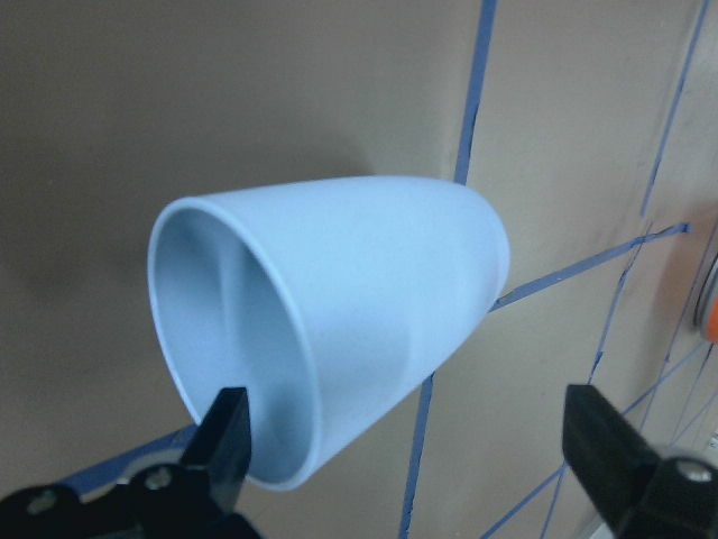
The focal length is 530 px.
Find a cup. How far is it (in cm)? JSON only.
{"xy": [320, 294], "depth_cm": 12.2}
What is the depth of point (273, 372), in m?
0.177
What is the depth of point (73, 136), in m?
0.135
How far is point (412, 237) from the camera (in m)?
0.149
